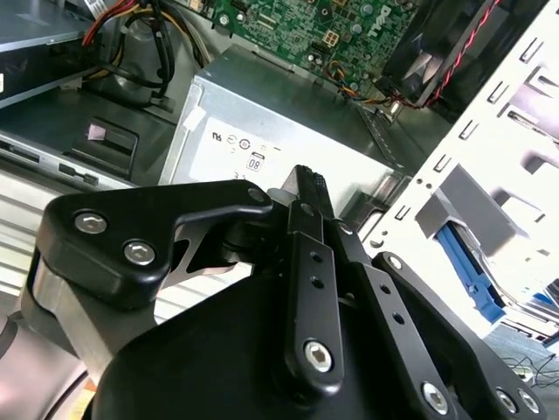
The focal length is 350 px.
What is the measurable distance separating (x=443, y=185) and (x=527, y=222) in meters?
0.13

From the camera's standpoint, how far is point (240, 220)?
10.5 cm

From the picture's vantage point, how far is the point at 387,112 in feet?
1.05

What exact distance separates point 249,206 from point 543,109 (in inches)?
14.53

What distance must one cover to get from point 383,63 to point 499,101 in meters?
0.16

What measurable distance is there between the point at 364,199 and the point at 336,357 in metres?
0.17

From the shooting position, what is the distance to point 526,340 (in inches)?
67.34

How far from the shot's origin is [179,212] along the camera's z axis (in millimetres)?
90

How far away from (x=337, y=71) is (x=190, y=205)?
0.878 ft

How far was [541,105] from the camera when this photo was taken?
0.34 metres

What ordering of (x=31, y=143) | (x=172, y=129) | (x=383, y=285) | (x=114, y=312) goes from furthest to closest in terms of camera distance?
(x=172, y=129) → (x=31, y=143) → (x=383, y=285) → (x=114, y=312)

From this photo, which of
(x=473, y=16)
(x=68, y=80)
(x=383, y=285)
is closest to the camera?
(x=383, y=285)

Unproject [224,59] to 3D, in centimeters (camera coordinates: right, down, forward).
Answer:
(-3.9, -10.7, 25.0)

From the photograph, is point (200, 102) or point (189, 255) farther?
point (200, 102)

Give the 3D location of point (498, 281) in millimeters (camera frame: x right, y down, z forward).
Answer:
(194, 65, 303)

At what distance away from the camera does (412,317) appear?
10.2 cm

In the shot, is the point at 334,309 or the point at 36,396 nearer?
the point at 334,309

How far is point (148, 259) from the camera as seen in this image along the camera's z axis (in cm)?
7.2

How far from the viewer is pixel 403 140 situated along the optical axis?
0.869 ft

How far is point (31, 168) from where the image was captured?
0.21 m

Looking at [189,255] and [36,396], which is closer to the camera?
[189,255]

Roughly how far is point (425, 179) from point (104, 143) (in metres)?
0.20

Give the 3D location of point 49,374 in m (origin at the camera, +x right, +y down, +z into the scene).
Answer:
(-0.253, 0.184, 0.377)
